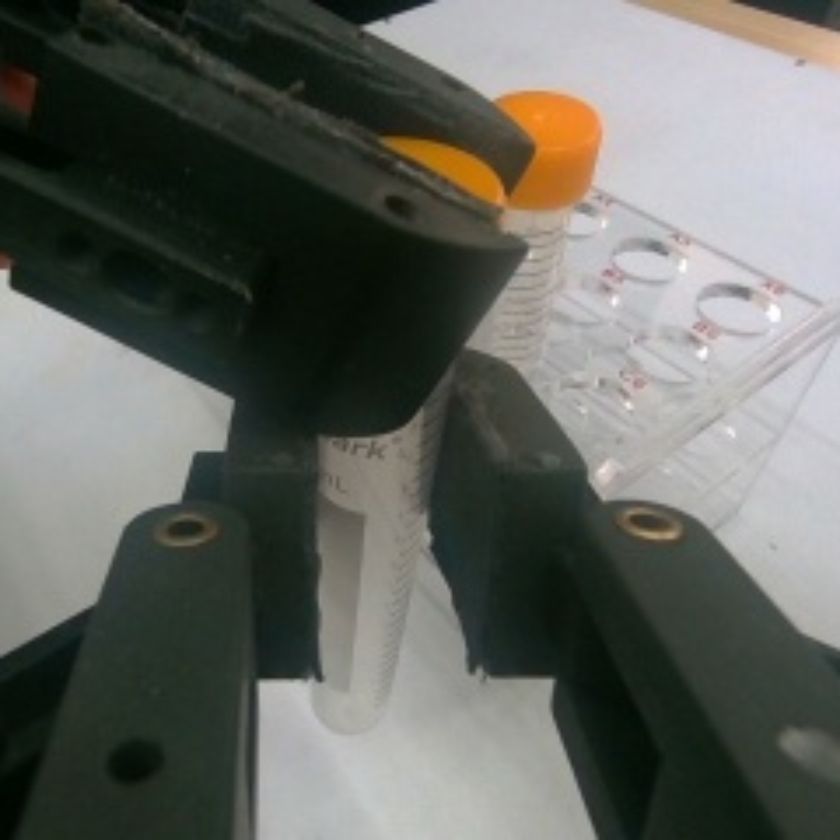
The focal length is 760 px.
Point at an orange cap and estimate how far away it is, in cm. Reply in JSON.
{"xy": [558, 120], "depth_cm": 12.4}
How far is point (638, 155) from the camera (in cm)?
34.9
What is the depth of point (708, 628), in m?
0.059
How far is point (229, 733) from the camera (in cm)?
4.9
